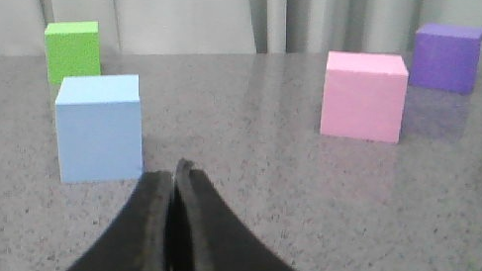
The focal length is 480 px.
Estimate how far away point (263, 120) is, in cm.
46.1
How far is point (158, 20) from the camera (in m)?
0.697
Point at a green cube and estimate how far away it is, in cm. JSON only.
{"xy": [70, 42], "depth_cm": 56.1}
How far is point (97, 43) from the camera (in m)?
0.566
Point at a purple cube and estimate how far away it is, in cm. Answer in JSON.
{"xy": [446, 49], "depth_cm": 52.2}
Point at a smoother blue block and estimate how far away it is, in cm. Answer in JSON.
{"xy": [97, 109], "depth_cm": 33.8}
